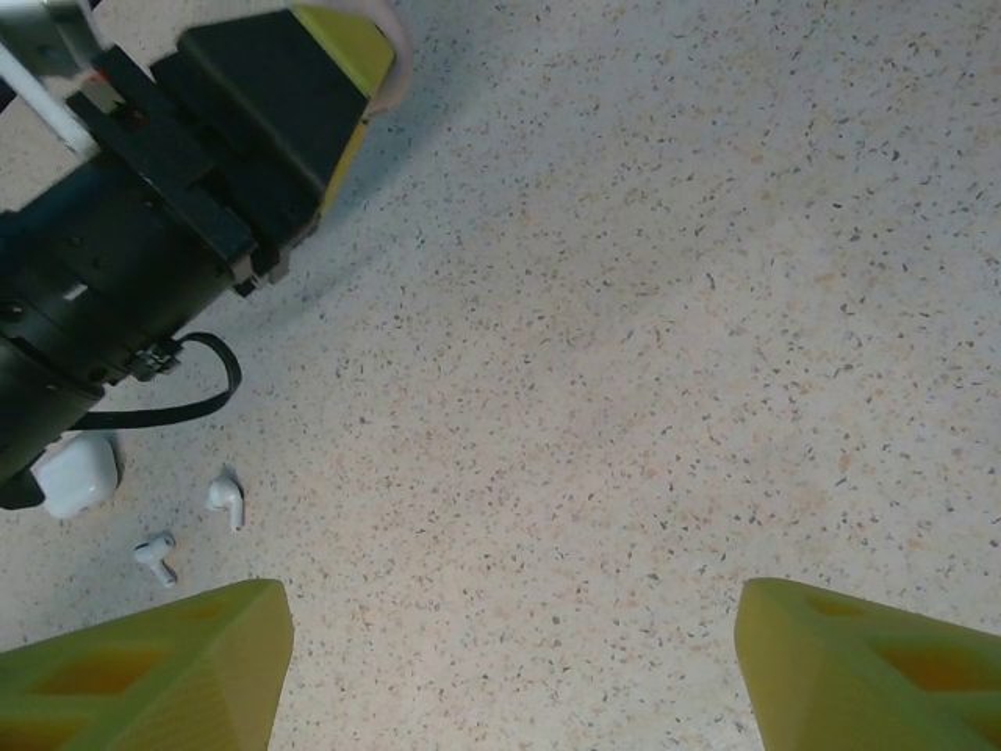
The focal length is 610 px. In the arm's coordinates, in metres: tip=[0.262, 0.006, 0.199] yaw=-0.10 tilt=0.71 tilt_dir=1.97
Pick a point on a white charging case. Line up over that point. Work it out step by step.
White charging case: pixel (75, 474)
Going straight down, the gripper lands at: (678, 521)
Gap right in the picture ≈ -0.374 m
Gap up in the picture ≈ 0.023 m
Picture right, in the arm's axes = (cos(yaw), sin(yaw)) = (cos(-0.10), sin(-0.10)) = (0.995, -0.100)
Picture up, in the arm's axes = (-sin(yaw), cos(yaw)) = (0.100, 0.995)
Move = gap right × picture right + gap up × picture up = -0.374 × (0.995, -0.100) + 0.023 × (0.100, 0.995) = (-0.370, 0.060) m
Goal = tip + move = (0.262, 0.006) + (-0.370, 0.060) = (-0.108, 0.066) m
Distance to move = √((-0.370)² + 0.060²) = 0.375 m
Lined up already (within 0.02 m)? 0.375 ≥ 0.02, so no
